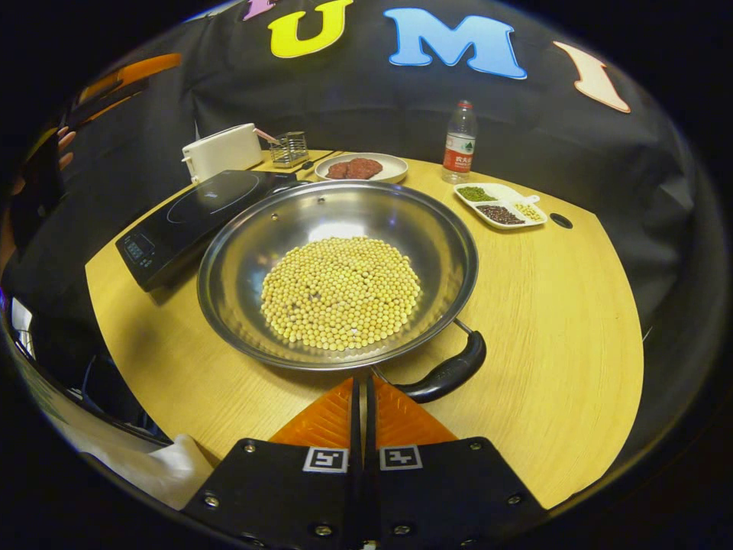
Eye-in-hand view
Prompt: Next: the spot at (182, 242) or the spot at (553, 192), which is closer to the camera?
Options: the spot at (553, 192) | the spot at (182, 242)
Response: the spot at (182, 242)

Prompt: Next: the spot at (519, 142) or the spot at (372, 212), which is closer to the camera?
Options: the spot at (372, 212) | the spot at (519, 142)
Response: the spot at (372, 212)

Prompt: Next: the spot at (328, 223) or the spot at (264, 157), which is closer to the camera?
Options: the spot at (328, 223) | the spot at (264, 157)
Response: the spot at (328, 223)

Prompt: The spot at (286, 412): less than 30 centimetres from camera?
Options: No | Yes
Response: Yes

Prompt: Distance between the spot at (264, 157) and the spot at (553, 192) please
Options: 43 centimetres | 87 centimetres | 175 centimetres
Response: 87 centimetres

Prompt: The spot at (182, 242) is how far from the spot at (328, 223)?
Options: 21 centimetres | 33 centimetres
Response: 21 centimetres

